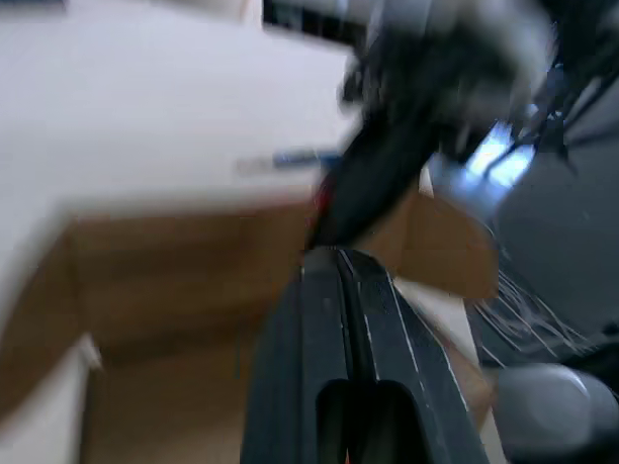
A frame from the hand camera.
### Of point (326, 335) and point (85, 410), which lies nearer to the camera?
Point (326, 335).

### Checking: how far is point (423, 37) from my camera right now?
144 mm.

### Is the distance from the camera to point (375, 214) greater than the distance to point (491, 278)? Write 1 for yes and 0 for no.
0

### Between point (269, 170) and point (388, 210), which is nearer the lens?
Point (388, 210).

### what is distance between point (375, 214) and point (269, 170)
186 mm.

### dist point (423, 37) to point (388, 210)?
65 mm.

